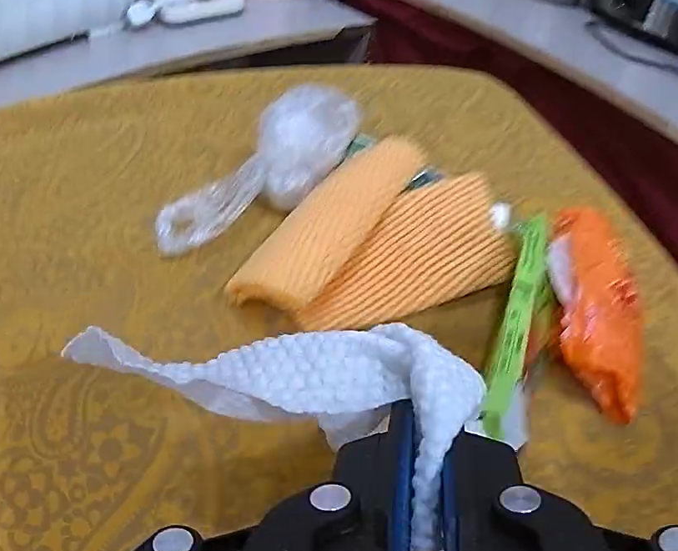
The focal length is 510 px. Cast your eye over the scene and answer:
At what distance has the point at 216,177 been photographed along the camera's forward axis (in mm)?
375

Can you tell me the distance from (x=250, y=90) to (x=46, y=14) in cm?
36.7

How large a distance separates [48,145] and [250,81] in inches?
8.22

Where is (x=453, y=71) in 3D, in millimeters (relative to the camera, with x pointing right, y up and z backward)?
(127, 239, -555)

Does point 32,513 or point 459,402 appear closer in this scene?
point 459,402

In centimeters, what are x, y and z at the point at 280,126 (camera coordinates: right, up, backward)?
(-3.7, 8.9, -30.0)

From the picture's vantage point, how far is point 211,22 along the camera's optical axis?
69.1 centimetres

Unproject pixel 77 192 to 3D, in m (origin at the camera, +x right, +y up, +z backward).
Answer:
(-0.203, 0.061, -0.355)

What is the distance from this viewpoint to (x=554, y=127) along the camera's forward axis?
2.323 feet

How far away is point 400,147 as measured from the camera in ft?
1.015

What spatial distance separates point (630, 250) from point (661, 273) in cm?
3.1

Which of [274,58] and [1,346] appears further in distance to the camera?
[274,58]

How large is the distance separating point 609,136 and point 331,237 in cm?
55.8

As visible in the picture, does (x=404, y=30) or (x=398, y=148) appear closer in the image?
(x=398, y=148)

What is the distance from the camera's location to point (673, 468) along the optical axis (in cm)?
22.5

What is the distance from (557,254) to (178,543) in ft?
0.837

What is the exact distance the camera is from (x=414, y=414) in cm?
10.6

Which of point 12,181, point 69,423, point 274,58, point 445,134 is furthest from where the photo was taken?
point 274,58

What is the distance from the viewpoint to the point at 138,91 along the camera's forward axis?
457mm

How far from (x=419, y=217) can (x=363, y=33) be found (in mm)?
571

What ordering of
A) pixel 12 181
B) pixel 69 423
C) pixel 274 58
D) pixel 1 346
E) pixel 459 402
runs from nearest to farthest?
pixel 459 402 < pixel 69 423 < pixel 1 346 < pixel 12 181 < pixel 274 58

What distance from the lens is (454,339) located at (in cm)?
28.2

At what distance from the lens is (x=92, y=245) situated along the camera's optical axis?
0.317m
